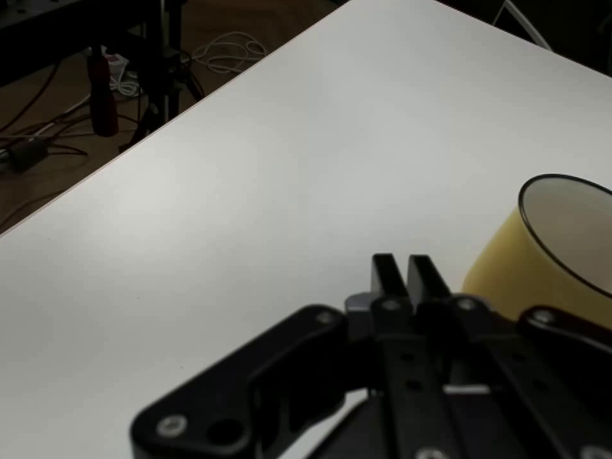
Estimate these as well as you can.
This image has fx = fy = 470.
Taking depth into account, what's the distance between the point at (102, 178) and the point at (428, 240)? 9.1 inches
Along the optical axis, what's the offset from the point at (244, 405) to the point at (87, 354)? 5.6 inches
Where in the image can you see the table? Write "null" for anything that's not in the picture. (216, 216)
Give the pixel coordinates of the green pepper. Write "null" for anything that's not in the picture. null
